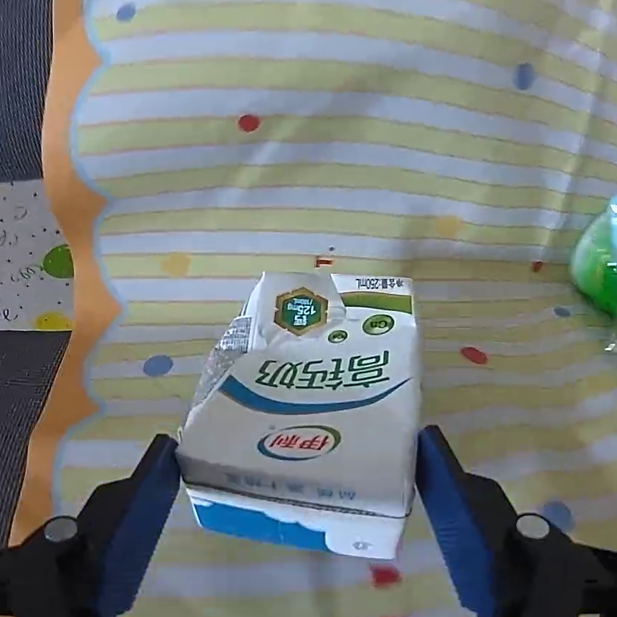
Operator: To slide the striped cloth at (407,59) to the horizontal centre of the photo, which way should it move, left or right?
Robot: left
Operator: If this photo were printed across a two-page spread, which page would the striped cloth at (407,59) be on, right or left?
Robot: right
